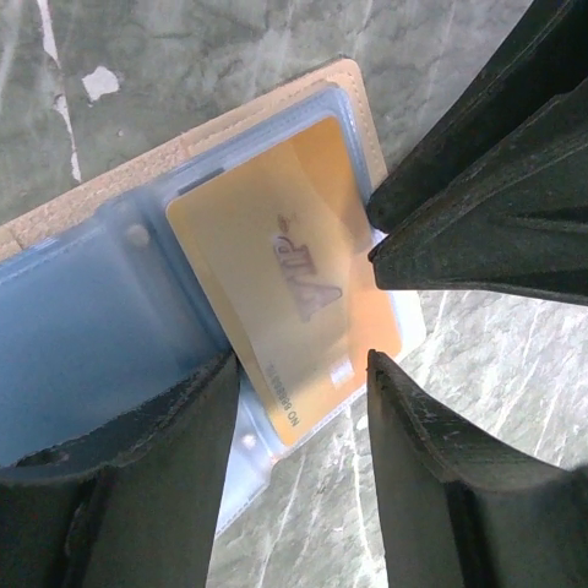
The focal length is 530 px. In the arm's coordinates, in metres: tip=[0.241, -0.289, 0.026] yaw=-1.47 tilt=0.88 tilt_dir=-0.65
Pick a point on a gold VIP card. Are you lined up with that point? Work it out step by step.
Gold VIP card: pixel (270, 226)
Spot straight below the gripper: (286, 352)
Error right in the picture ≈ -0.004 m
Error up in the picture ≈ 0.037 m
Picture right, in the arm's axes = (cos(yaw), sin(yaw)) = (cos(-1.47), sin(-1.47)) = (0.101, -0.995)
Picture up, in the arm's axes = (-sin(yaw), cos(yaw)) = (0.995, 0.101)
Move = error right × picture right + error up × picture up = -0.004 × (0.101, -0.995) + 0.037 × (0.995, 0.101) = (0.036, 0.008) m
Target = tip + move = (0.241, -0.289) + (0.036, 0.008) = (0.277, -0.281) m
Distance to move = √(0.036² + 0.008²) = 0.037 m
Lined up (within 0.02 m)? 0.037 ≥ 0.02, so no
